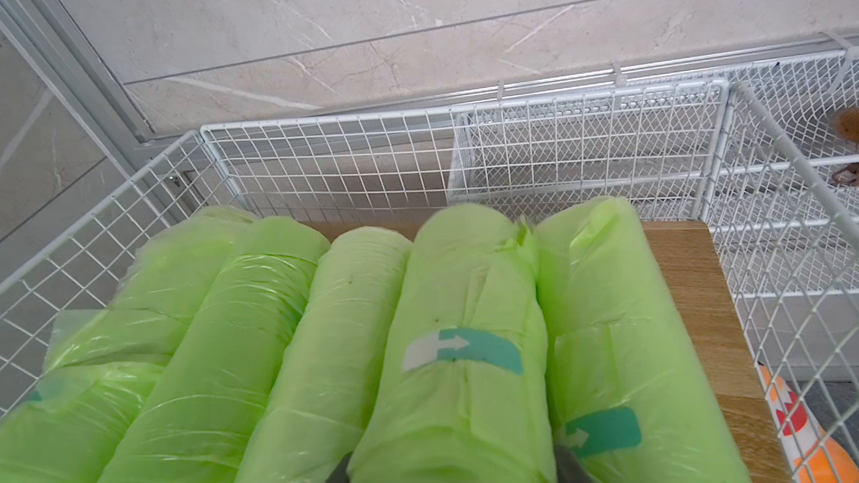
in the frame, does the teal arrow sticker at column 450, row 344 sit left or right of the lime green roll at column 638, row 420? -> Left
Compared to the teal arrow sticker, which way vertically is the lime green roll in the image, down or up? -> Down
